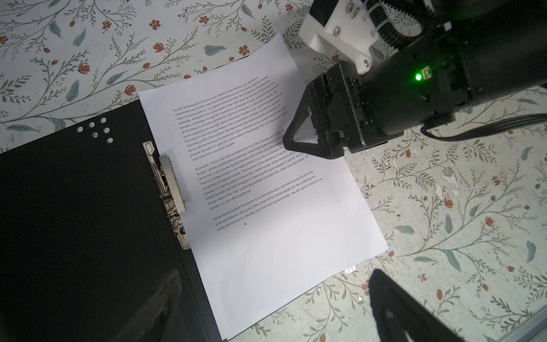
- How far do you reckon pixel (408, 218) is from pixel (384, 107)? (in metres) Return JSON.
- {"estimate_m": 0.171}
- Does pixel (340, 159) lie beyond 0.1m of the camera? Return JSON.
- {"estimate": true}
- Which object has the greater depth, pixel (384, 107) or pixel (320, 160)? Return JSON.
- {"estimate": "pixel (320, 160)"}
